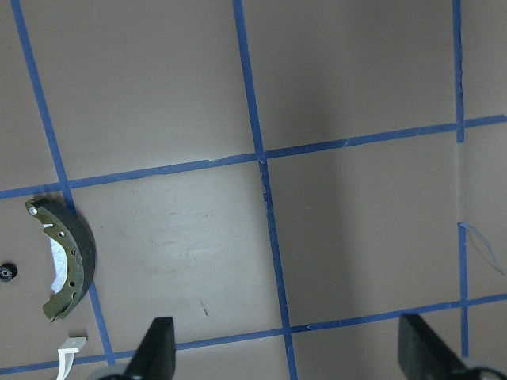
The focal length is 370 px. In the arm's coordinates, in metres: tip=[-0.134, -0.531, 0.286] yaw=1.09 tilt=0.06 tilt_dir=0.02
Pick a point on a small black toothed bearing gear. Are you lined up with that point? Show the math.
Small black toothed bearing gear: at (8, 269)
Going straight down, the gripper lands at: (260, 199)
Error right in the image ≈ -0.320 m
Error up in the image ≈ -0.082 m
Image right, in the arm's axes = (cos(yaw), sin(yaw)) = (cos(1.09), sin(1.09)) = (0.462, 0.887)
Image up, in the arm's axes = (-sin(yaw), cos(yaw)) = (-0.887, 0.462)
Move = error right × image right + error up × image up = -0.320 × (0.462, 0.887) + (-0.082) × (-0.887, 0.462) = (-0.075, -0.322) m
New position = tip + move = (-0.134, -0.531) + (-0.075, -0.322) = (-0.209, -0.853) m
Length of the move = √((-0.075)² + (-0.322)²) = 0.331 m
Lined up (within 0.02 m)? 0.331 ≥ 0.02, so no
